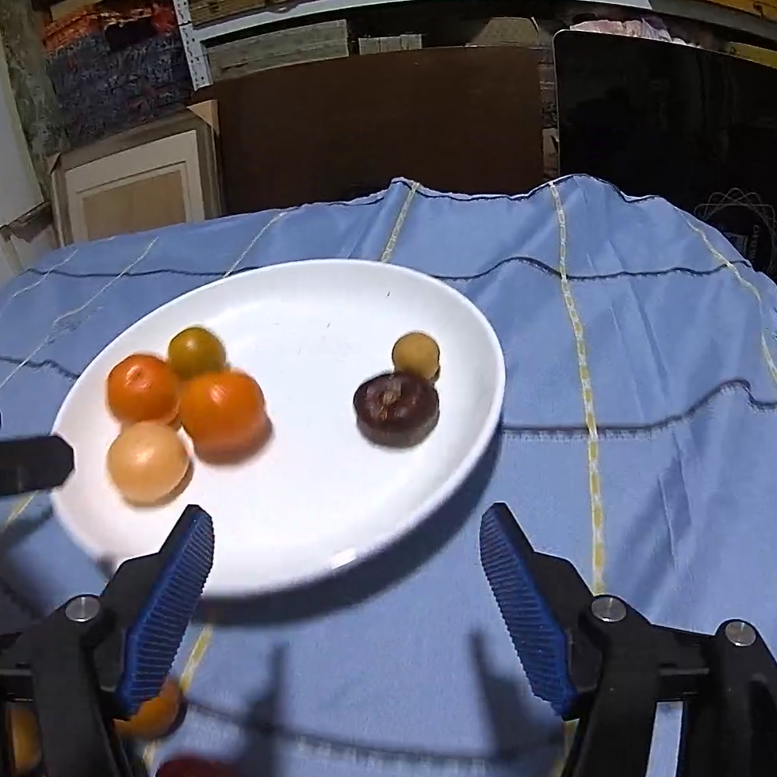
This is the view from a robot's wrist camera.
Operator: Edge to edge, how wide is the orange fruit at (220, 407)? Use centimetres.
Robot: Close to 4.4cm.
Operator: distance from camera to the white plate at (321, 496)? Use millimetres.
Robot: The depth is 227mm.
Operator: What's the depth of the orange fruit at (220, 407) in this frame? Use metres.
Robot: 0.236m.
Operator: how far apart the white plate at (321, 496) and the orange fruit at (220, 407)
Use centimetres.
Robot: About 6.6cm, straight-line.
